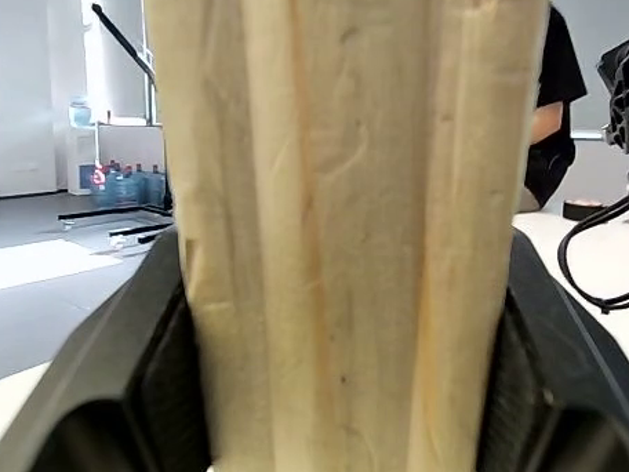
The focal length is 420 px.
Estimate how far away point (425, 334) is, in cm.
6.2
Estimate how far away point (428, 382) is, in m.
0.064
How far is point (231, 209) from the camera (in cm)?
5.8
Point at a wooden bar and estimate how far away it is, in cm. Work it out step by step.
Location: (337, 276)
Opposite edges: (167, 144), (524, 144)
Size in the image = 524 - 167 = 357 px
True size ~ 4.9 cm
Distance from the camera = focal length * true size / size in the image = 420 * 4.9 / 357 = 5.8 cm
